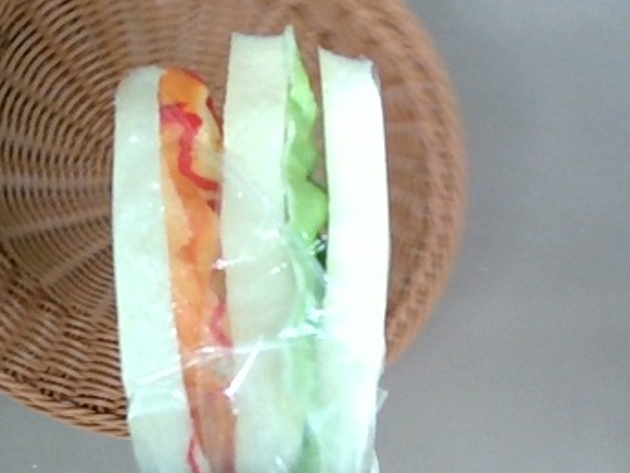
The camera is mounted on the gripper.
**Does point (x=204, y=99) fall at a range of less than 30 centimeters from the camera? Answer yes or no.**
Yes.

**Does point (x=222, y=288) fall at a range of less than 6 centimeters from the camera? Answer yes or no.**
No.

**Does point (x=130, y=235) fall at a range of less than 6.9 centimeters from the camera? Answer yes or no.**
No.

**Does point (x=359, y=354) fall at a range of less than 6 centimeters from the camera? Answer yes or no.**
No.

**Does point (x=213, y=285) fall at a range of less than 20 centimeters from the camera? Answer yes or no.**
Yes.

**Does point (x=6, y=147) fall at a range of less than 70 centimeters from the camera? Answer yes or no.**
Yes.

